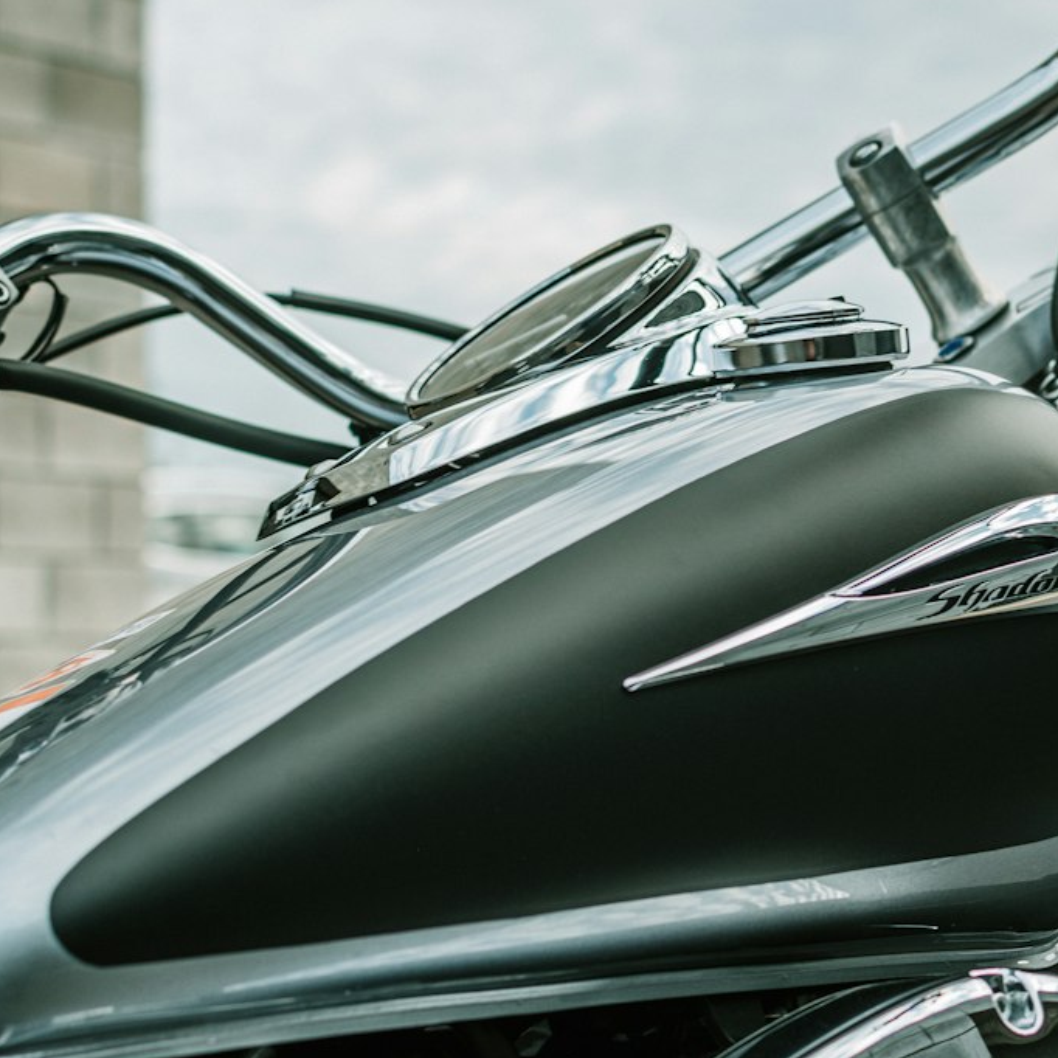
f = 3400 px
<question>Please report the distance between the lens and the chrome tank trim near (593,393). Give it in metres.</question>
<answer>1.168 metres</answer>
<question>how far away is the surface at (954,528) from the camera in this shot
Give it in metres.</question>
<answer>1.125 metres</answer>
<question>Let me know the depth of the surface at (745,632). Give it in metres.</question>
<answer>1.090 metres</answer>
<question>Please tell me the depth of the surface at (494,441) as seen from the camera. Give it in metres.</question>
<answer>1.159 metres</answer>
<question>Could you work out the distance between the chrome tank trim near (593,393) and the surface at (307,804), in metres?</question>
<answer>0.207 metres</answer>
